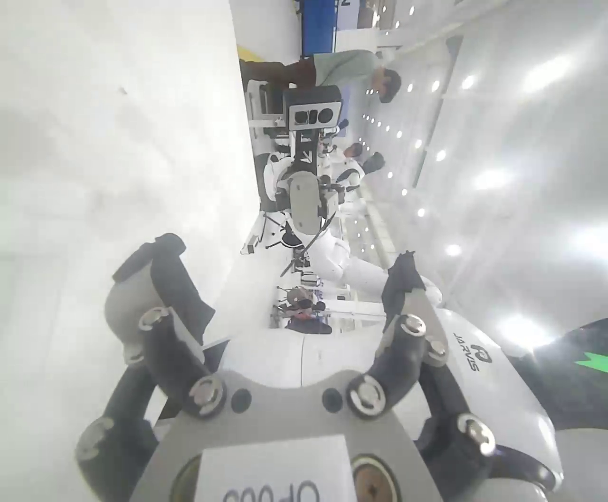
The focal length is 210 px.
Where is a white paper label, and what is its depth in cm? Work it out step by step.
Pixel: (311, 469)
Edge pixels: (199, 468), (350, 468)
Apparent span = 350 − 199 = 151 px
Real span ≈ 3.3 cm
Distance = focal length × real span ÷ apparent span = 210 × 3.3 ÷ 151 = 4.6 cm
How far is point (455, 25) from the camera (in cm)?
426.8
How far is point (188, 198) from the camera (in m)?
0.40
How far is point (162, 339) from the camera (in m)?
0.07
